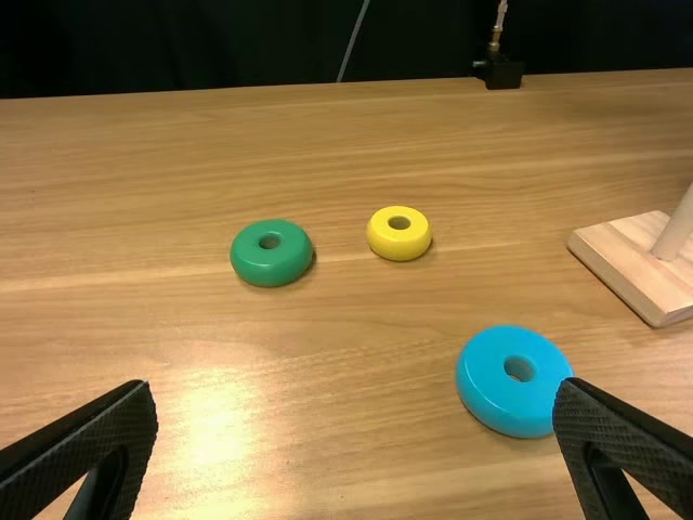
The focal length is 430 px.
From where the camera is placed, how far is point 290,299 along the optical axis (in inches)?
11.22

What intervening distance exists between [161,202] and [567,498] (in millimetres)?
356

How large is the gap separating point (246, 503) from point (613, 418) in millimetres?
175

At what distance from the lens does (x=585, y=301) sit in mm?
282

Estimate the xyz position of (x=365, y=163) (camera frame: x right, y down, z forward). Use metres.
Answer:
(0.015, -0.093, 0.417)

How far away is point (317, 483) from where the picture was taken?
197 mm

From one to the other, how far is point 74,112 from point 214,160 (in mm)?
232

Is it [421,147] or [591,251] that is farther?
[421,147]

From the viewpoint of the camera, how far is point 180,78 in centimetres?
57.5

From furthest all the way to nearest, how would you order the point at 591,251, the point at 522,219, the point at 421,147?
the point at 421,147, the point at 522,219, the point at 591,251

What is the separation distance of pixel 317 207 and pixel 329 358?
15.3cm

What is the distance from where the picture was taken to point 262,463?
0.205 m

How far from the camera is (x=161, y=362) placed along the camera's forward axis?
0.812 feet

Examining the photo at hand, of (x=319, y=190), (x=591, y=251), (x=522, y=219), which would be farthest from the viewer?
(x=319, y=190)

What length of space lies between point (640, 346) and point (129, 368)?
305 millimetres

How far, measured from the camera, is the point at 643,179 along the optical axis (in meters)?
0.395

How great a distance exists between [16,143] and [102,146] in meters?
0.097

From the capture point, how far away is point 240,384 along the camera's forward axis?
23.7 cm

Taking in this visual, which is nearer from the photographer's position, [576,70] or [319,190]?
[319,190]

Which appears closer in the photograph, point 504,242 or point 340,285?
point 340,285

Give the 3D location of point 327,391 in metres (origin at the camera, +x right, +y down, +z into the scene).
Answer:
(-0.012, 0.074, 0.233)

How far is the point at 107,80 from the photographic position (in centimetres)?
56.6

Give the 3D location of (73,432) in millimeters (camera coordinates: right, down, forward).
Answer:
(-43, 27, 65)
